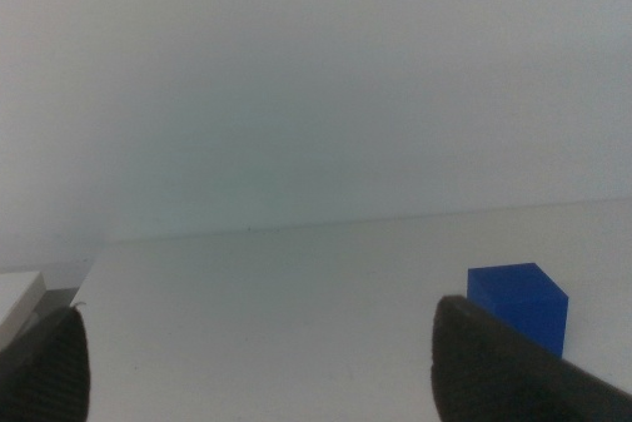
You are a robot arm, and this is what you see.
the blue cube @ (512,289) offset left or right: Right by 18.3 cm
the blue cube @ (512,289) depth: 39.2 cm
